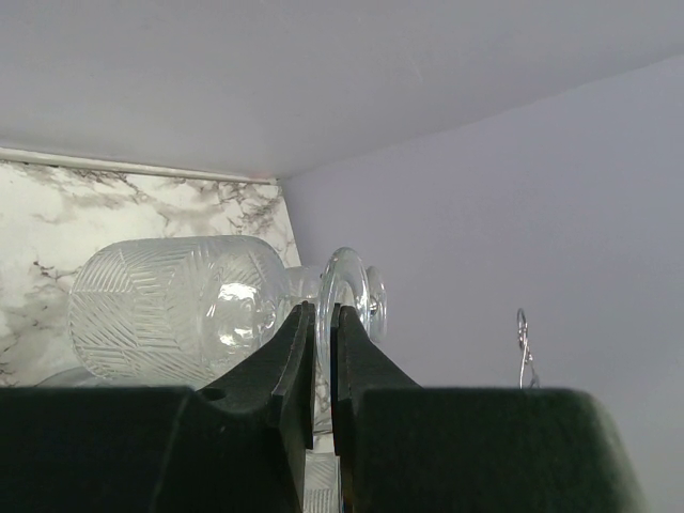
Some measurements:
1. How far apart, point to point, are the spot at pixel x=324, y=185 and the spot at pixel x=488, y=299? I need it in inches. No need to be exact.
14 inches
2. Let me know the depth of the spot at pixel x=589, y=97. I need it in inches. No need to be exact.
24 inches
3. Does the gap between the lens and the spot at pixel x=488, y=299 exceed 40 inches? Write 1 for yes and 0 for no.
0
4. I need to know which is nearer the camera, the spot at pixel x=656, y=77 or the spot at pixel x=356, y=47.
the spot at pixel x=356, y=47
5. Quick one: depth of the spot at pixel x=66, y=196? I need it in inches. No need to be exact.
14 inches
6. Which one is closer up, the spot at pixel x=16, y=200 or the spot at pixel x=324, y=185?
the spot at pixel x=16, y=200
7. Roughly how far is the spot at pixel x=16, y=200 from the spot at pixel x=656, y=77 in the actual scene? I need it in inches. No need to be exact.
30 inches
